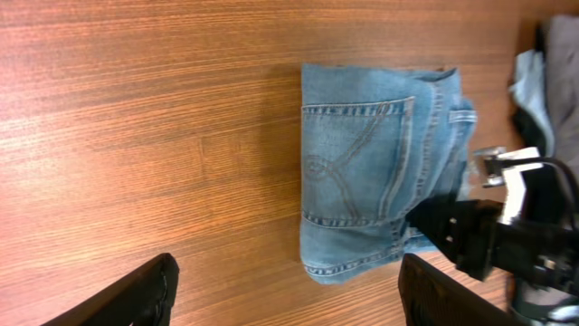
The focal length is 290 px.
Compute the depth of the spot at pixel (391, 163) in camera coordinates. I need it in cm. From the look of it, the spot at pixel (391, 163) is 31 cm from the camera.
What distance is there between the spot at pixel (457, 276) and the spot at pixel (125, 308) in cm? The straight-line distance between the spot at pixel (457, 276) and the spot at pixel (125, 308) is 51 cm.
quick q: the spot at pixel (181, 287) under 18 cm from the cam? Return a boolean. false
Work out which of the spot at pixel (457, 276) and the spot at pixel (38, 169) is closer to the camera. Of the spot at pixel (38, 169) and the spot at pixel (457, 276), the one nearer the lens is the spot at pixel (38, 169).
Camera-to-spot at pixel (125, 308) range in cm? The camera sees the spot at pixel (125, 308) at a depth of 7 cm.
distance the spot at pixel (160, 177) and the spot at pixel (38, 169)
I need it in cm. The vector from the spot at pixel (160, 177) to the spot at pixel (38, 169) has a length of 10 cm.
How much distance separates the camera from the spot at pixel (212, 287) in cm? Relative to the camera, the spot at pixel (212, 287) sits at a depth of 32 cm.
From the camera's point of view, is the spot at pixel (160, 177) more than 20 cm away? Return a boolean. true
